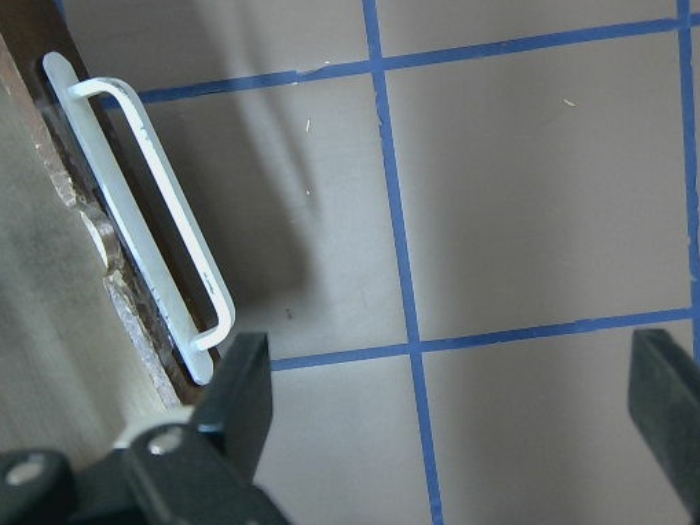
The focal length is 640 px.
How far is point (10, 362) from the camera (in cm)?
44.3
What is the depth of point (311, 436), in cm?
55.5
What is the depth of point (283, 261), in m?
0.525
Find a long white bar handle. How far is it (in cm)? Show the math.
Pixel: (73, 92)
Edges: (90, 79), (213, 345)
Span in the image = √((213 - 90)² + (345 - 79)²) = 293 px
Physical span ≈ 16.3 cm
Depth = focal length · physical span / span in the image = 640 · 16.3 / 293 = 35.6 cm
